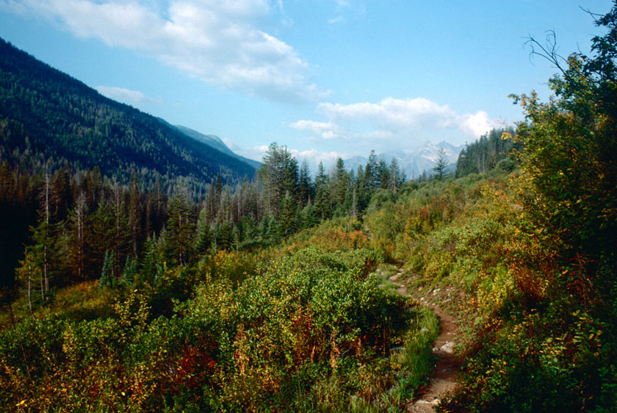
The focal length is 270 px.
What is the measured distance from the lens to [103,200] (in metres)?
69.0

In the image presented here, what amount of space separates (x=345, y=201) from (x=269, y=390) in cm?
4641

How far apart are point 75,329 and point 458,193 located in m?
19.0

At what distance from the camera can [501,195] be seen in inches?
270

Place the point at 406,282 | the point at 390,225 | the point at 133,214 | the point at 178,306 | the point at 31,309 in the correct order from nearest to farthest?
the point at 178,306 → the point at 406,282 → the point at 390,225 → the point at 31,309 → the point at 133,214

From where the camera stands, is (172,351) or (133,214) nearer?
(172,351)

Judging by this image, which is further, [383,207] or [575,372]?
[383,207]

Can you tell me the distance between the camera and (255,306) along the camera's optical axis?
5574 millimetres

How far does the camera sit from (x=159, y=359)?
4.14 m

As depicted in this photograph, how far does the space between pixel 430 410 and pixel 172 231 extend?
1746 inches

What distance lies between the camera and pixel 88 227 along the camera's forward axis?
43688mm

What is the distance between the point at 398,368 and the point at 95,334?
5319 millimetres

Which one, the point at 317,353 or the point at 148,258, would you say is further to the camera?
the point at 148,258

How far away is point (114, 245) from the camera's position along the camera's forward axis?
1714 inches

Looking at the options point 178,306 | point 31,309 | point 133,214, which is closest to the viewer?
point 178,306

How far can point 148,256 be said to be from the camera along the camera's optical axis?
35.8m

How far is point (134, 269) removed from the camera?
3356 centimetres

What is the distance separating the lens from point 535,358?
3428 millimetres

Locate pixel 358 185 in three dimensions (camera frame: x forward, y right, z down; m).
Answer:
(58.56, 10.74, -4.54)

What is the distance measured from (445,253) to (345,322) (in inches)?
231

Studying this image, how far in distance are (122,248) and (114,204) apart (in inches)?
443

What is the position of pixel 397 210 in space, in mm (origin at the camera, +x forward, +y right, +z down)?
(20125, 6645, 301)

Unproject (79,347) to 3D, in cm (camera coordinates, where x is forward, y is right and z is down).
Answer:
(452, -383, 235)
